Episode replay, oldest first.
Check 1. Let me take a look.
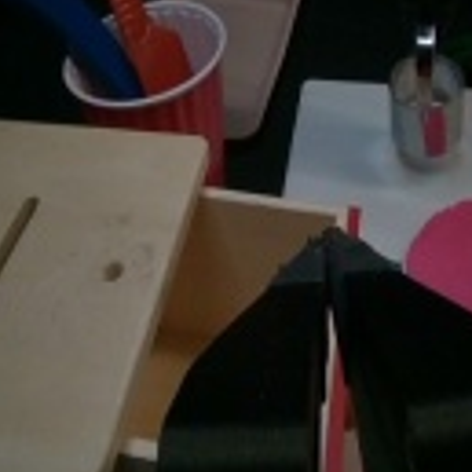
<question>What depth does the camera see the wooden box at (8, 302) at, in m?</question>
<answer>~0.248 meters</answer>
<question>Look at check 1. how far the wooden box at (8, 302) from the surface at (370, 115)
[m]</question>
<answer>~0.332 meters</answer>
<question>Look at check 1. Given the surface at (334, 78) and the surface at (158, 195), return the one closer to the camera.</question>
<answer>The surface at (158, 195)</answer>
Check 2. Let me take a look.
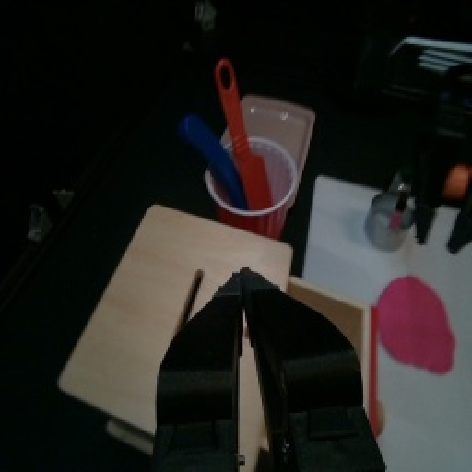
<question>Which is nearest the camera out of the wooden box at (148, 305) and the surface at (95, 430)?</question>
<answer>The wooden box at (148, 305)</answer>
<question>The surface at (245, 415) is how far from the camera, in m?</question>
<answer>~0.196 meters</answer>
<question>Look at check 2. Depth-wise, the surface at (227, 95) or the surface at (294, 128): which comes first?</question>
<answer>The surface at (227, 95)</answer>
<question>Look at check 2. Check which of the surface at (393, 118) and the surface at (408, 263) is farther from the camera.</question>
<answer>The surface at (393, 118)</answer>
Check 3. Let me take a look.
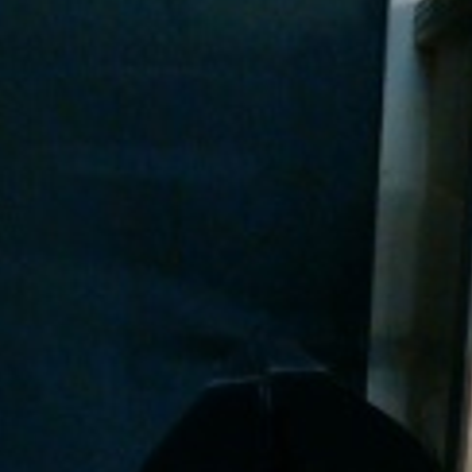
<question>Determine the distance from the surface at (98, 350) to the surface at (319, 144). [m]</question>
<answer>~0.100 meters</answer>
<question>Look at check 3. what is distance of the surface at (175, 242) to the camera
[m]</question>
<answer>~0.222 meters</answer>
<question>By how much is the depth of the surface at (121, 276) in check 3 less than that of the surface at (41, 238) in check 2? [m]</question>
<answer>0.202 meters</answer>
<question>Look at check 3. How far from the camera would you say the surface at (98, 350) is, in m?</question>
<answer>~0.228 meters</answer>
